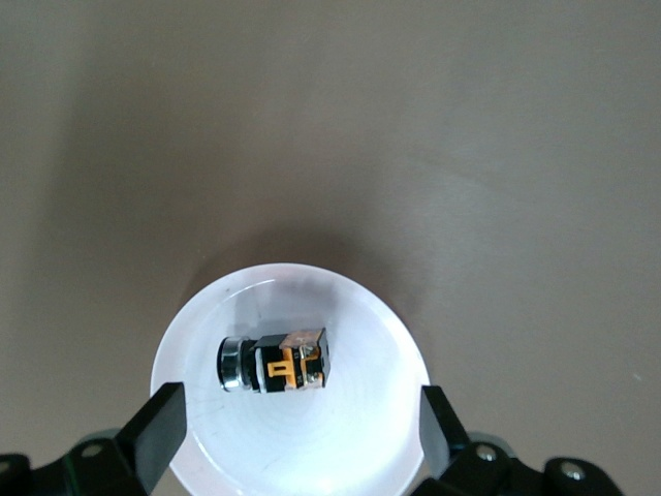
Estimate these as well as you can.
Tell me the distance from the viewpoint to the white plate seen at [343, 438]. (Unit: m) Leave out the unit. 0.271
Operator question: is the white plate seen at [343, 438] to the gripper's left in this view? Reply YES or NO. NO
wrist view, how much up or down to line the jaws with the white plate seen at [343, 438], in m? 0.081 down
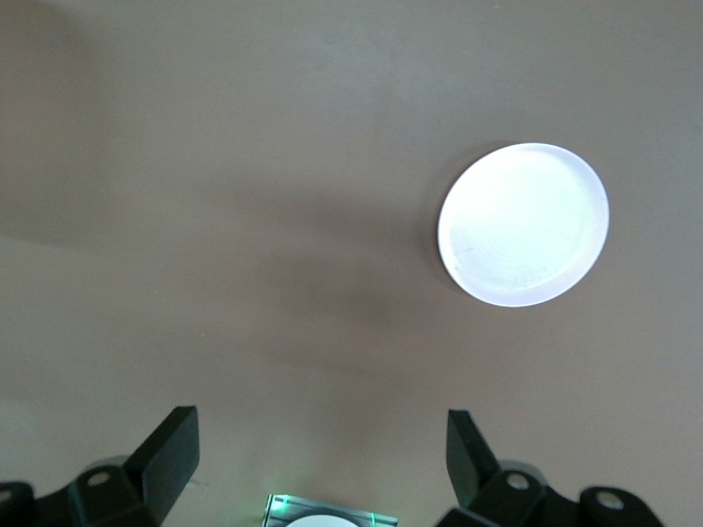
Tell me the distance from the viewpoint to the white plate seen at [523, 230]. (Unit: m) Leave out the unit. 0.483
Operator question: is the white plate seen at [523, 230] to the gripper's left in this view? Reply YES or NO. NO
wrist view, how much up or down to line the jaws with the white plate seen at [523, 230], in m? 0.062 up
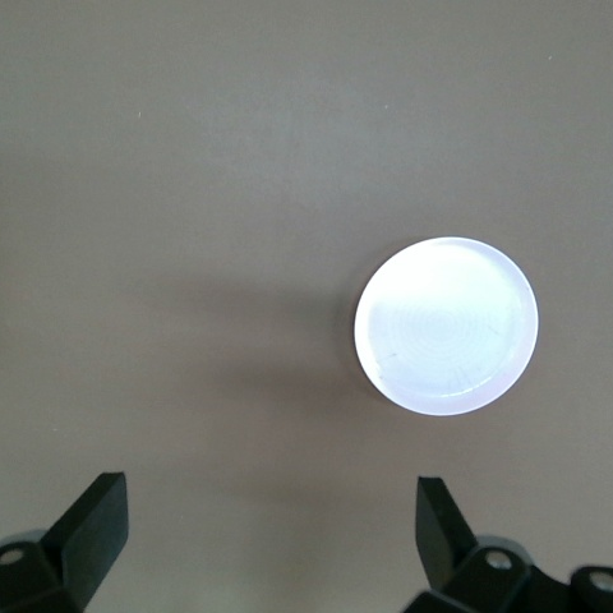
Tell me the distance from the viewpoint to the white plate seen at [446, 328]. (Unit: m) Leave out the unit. 0.514
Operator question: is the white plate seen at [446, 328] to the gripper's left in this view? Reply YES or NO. NO
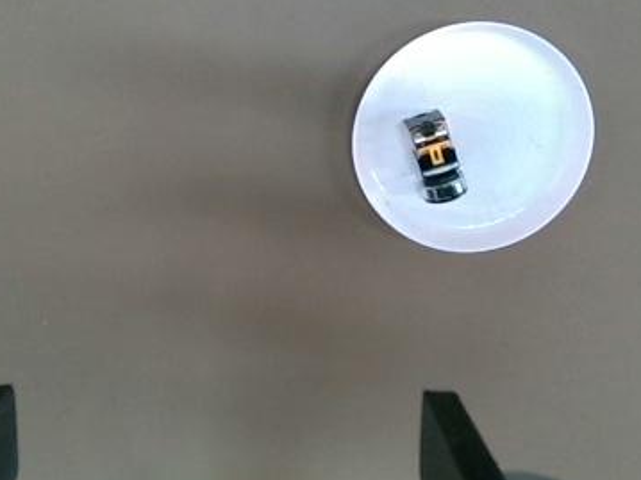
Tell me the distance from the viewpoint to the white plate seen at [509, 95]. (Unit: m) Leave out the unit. 0.538
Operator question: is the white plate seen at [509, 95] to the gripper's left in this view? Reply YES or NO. NO
